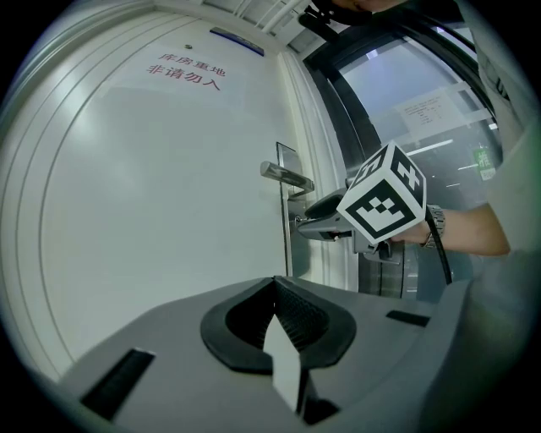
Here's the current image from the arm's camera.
The actual distance between the spot at (321,156) and the spot at (306,276) is close to 33.4 centimeters.
Relative to the spot at (297,211), the spot at (349,115) is further back by 28.5 centimeters.
The distance between the camera and the spot at (252,158) comes out to 24.6 centimeters.
